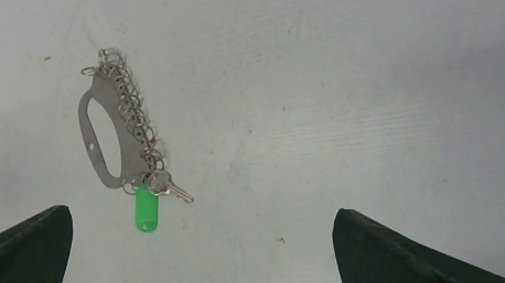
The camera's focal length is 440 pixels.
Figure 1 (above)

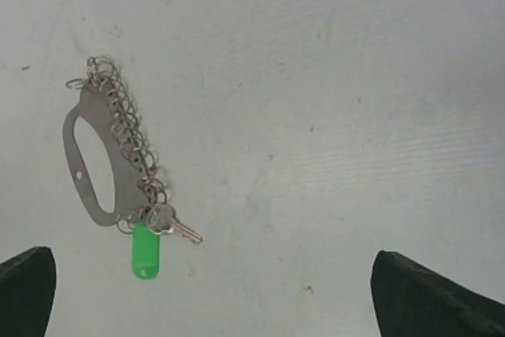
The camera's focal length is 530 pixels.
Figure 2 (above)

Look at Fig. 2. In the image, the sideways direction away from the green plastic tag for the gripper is right.
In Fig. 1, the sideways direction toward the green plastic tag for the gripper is left.
